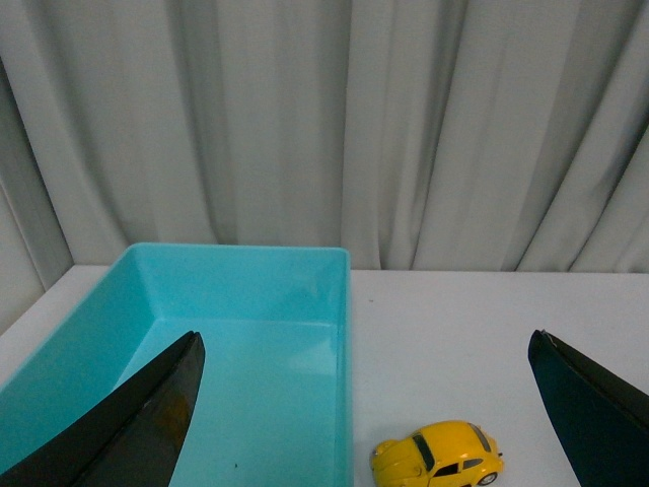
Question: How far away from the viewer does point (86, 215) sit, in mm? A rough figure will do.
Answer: 540 millimetres

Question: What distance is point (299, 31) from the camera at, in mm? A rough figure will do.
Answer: 409 millimetres

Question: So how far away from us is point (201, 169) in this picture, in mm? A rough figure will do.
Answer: 501 millimetres

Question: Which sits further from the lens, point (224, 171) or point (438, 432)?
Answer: Point (224, 171)

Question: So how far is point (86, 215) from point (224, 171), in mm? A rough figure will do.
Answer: 203 millimetres

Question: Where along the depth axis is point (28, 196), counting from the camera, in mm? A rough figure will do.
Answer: 498 millimetres

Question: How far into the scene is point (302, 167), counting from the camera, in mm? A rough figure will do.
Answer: 492 millimetres

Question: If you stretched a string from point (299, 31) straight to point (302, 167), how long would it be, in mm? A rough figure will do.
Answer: 148 millimetres

